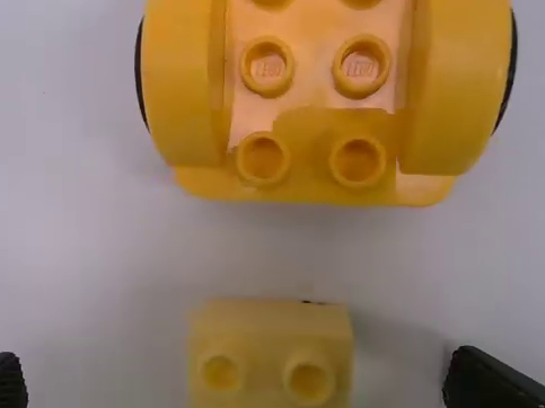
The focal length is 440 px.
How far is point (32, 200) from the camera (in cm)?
11.1
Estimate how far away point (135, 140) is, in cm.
10.5
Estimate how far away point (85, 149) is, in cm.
10.7
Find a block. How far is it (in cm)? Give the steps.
Location: (271, 362)
Edge pixels: (188, 389), (350, 393)
Size in pixels = sqrt((350 - 188)**2 + (393 - 389)**2) = 162 px
Actual size ~ 3.1 cm
Distance from the camera = focal length * actual size / size in pixels = 440 * 3.1 / 162 = 8.4 cm
